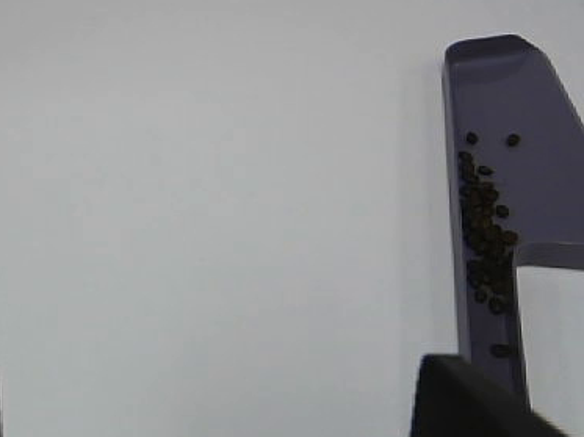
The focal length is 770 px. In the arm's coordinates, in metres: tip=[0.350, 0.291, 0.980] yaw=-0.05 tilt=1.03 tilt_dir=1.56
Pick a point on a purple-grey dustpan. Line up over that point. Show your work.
Purple-grey dustpan: at (544, 180)
Spot straight below the gripper: below the picture
Offset right in the picture ≈ 0.208 m
Offset up in the picture ≈ 0.274 m
Picture right, in the arm's axes = (cos(yaw), sin(yaw)) = (cos(-0.05), sin(-0.05)) = (0.999, -0.050)
Picture up, in the arm's axes = (-sin(yaw), cos(yaw)) = (0.050, 0.999)
Move = offset right × picture right + offset up × picture up = 0.208 × (0.999, -0.050) + 0.274 × (0.050, 0.999) = (0.221, 0.263) m
Goal = tip + move = (0.350, 0.291) + (0.221, 0.263) = (0.571, 0.554) m
Length of the move = √(0.221² + 0.263²) = 0.344 m
Lined up to begin with (within 0.02 m)? 0.344 ≥ 0.02, so no
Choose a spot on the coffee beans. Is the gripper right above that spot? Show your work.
Coffee beans: at (483, 232)
Spot straight below the gripper: below the picture
Offset right in the picture ≈ 0.159 m
Offset up in the picture ≈ 0.229 m
Picture right, in the arm's axes = (cos(yaw), sin(yaw)) = (cos(-0.05), sin(-0.05)) = (0.999, -0.050)
Picture up, in the arm's axes = (-sin(yaw), cos(yaw)) = (0.050, 0.999)
Move = offset right × picture right + offset up × picture up = 0.159 × (0.999, -0.050) + 0.229 × (0.050, 0.999) = (0.170, 0.221) m
Goal = tip + move = (0.350, 0.291) + (0.170, 0.221) = (0.520, 0.512) m
Length of the move = √(0.170² + 0.221²) = 0.279 m
Lined up (within 0.02 m)? 0.279 ≥ 0.02, so no
